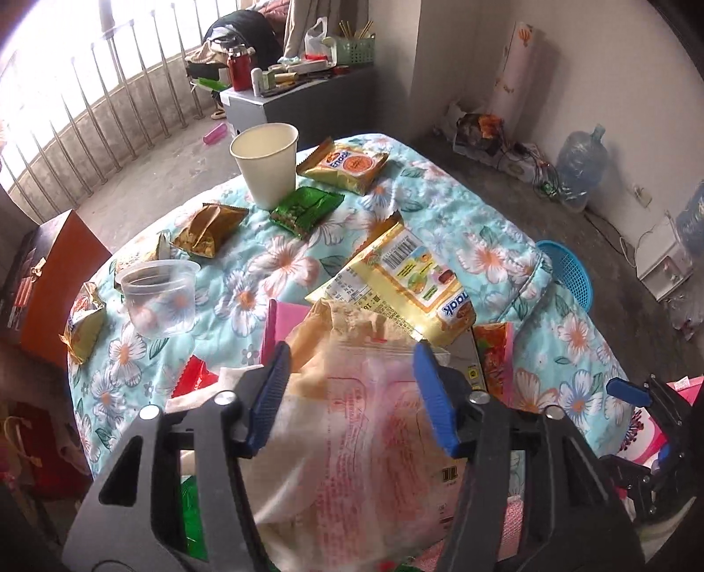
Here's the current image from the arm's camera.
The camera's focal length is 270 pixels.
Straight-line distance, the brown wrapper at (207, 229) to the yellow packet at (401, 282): 8 in.
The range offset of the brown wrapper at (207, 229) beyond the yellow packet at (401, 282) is 3 in.
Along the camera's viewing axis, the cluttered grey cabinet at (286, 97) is 29 in out.
